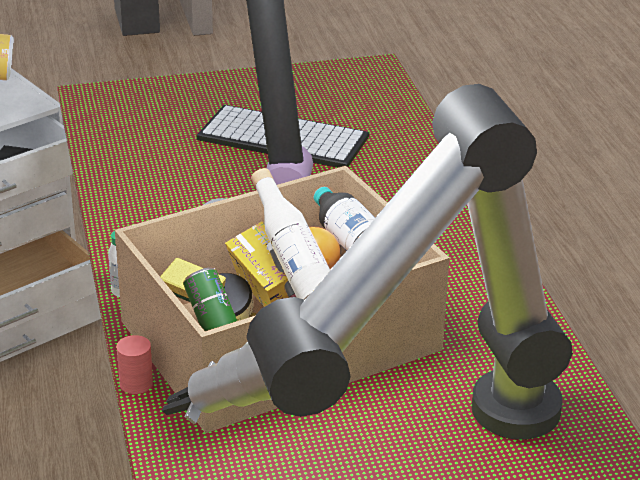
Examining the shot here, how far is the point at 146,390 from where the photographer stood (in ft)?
6.898

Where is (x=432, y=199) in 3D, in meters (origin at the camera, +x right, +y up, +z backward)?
(0.135, 0.049, -1.730)

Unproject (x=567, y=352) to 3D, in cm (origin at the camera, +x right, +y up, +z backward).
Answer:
(33.8, -15.4, -196.7)

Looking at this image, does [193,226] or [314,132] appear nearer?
[193,226]

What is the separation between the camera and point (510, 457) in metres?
1.994

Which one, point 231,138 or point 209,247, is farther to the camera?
point 231,138

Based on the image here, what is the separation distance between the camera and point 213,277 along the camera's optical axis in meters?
2.090

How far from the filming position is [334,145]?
2681mm

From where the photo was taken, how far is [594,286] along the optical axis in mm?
3476

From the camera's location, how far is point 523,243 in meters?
1.863

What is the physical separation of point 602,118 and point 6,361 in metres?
1.914

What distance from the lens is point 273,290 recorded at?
6.906 feet

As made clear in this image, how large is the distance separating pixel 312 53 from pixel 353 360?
252.9 cm

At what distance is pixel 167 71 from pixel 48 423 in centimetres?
164.3

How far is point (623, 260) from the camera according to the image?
11.717ft

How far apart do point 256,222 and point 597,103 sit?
2228 mm

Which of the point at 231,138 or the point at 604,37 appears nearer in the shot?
the point at 231,138
